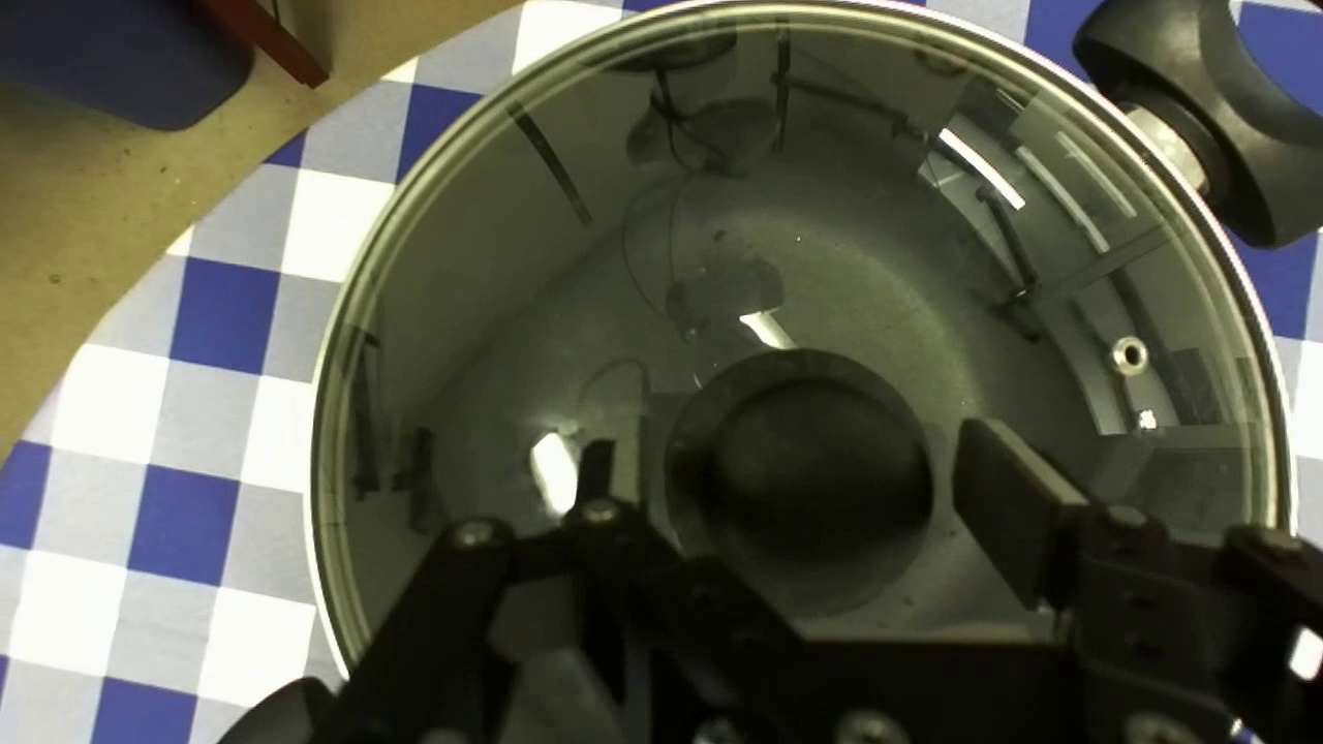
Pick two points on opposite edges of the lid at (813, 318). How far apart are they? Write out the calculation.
Actual span ~ 23.6 cm
Endpoints: (325, 347), (1247, 294)
Span in pixels = sqrt((1247 - 325)**2 + (347 - 294)**2) = 924 px
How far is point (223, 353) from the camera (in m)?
0.317
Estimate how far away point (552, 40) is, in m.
0.311
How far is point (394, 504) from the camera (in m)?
0.246
